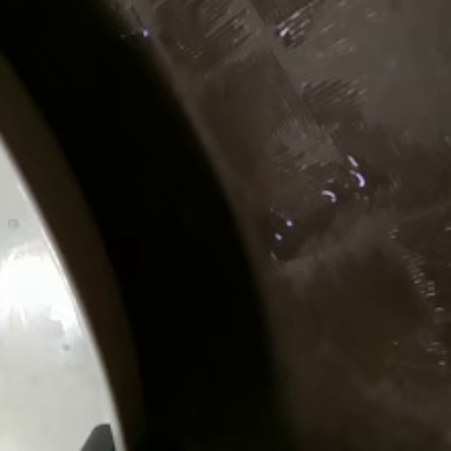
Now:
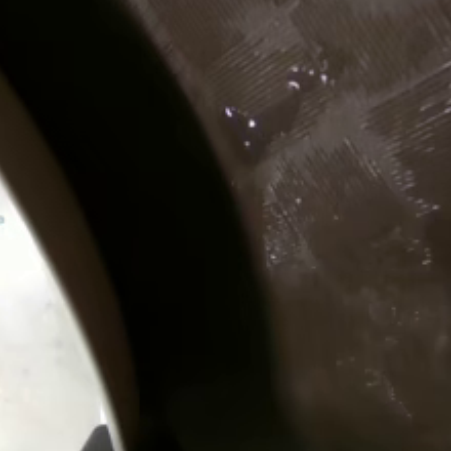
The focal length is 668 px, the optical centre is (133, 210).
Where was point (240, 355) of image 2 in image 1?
[261, 431]
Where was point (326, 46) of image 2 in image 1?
[363, 165]
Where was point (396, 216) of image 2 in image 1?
[417, 320]
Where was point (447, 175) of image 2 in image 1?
out of view
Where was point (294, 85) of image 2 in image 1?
[329, 194]
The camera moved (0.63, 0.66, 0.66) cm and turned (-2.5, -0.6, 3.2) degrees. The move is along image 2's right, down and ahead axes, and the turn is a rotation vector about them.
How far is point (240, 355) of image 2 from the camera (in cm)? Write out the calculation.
In image 1: (261, 431)
Lens distortion: small
Without the rotation = (261, 431) rotated by (2.5, 0.6, -3.2) degrees = (278, 392)
Disparity in x = 278 - 240 = 38 px
Pixels from centre = 278 - 133 = 145 px
Depth = (focal length × move right - pixels from centre × move ahead) / disparity = (668 × 0.63 - 145 × 0.66) / 38 = (420.84 - 95.7) / 38 = 325.14 / 38 = 8.6 cm
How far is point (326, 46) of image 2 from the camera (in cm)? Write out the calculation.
In image 1: (363, 165)
Lens distortion: small
Without the rotation = (363, 165) rotated by (2.5, 0.6, -3.2) degrees = (368, 122)
Disparity in y = 122 - 46 = 76 px
Pixels from centre = 122 - 210 = -88 px
Depth = (focal length × move down - pixels from centre × move ahead) / disparity = (668 × 0.66 - (-88) × 0.66) / 76 = (440.88 - (-58.08)) / 76 = 498.96 / 76 = 6.6 cm
